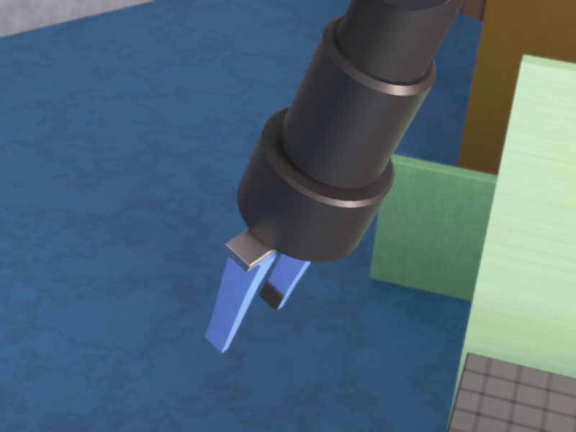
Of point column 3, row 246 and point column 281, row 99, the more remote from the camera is point column 281, row 99.
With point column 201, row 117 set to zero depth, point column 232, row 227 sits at -0.48 metres.
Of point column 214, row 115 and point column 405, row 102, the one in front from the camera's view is point column 405, row 102.
